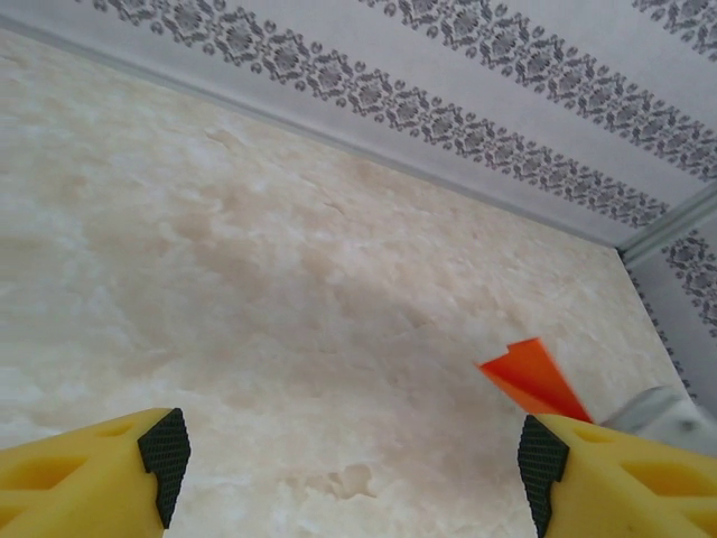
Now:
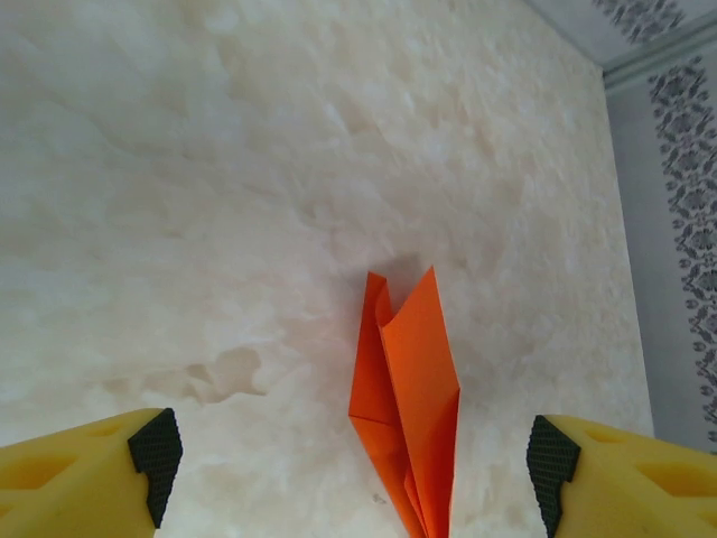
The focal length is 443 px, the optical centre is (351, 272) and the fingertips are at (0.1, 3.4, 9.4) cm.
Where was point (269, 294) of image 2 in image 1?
[373, 430]
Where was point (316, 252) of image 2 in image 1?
[400, 403]
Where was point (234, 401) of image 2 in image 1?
[357, 499]
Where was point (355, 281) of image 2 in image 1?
[428, 423]
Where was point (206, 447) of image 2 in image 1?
[341, 529]
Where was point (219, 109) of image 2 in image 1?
[336, 324]
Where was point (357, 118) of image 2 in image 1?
[418, 318]
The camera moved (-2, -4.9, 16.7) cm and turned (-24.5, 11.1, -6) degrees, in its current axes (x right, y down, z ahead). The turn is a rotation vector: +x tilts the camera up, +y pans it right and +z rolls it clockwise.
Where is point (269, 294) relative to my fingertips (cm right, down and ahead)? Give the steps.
Same point in image 1: (373, 430)
Lens distortion: small
Corrected for the turn = (373, 430) rotated by (24.5, -11.1, 6) degrees = (281, 232)
Shift in y = 232 - 294 = -62 px
Pixels from centre = 232 - 272 = -40 px
Depth = (focal length × move down - pixels from centre × move ahead) / shift = (443 × (-4.9) - (-40) × 16.7) / (-62) = (-2170.7 - (-668)) / (-62) = -1502.7 / (-62) = 24.2 cm
Right of the camera = (x - centre x) × depth / focal length = (269 - 351) × 24.2 / 443 = -4.5 cm
Down from the camera = (y - centre y) × depth / focal length = (294 - 272) × 24.2 / 443 = 1.2 cm
From the fingertips = (right, down, depth) - fingertips = (-4.5, 1.2, 24.2) - (0.1, 3.4, 9.4) = (-4.6, -2.2, 14.8) cm
Would the fingertips close on that exact spot? no
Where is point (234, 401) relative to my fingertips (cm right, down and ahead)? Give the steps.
Same point in image 1: (357, 499)
Lens distortion: small
Corrected for the turn = (357, 499) rotated by (24.5, -11.1, 6) degrees = (261, 289)
Shift in y = 289 - 401 = -112 px
Pixels from centre = 289 - 272 = 17 px
Depth = (focal length × move down - pixels from centre × move ahead) / shift = (443 × (-4.9) - 17 × 16.7) / (-112) = (-2170.7 - 283.9) / (-112) = -2454.6 / (-112) = 21.9 cm
Right of the camera = (x - centre x) × depth / focal length = (234 - 351) × 21.9 / 443 = -5.8 cm
Down from the camera = (y - centre y) × depth / focal length = (401 - 272) × 21.9 / 443 = 6.4 cm
From the fingertips = (right, down, depth) - fingertips = (-5.8, 6.4, 21.9) - (0.1, 3.4, 9.4) = (-5.9, 3.0, 12.5) cm
Would the fingertips close on that exact spot? no
